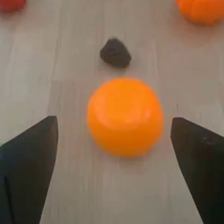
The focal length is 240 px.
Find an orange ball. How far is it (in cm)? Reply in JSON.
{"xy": [125, 117], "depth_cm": 14.5}
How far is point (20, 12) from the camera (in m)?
0.26
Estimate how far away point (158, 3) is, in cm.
24.0
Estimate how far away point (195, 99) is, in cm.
19.2
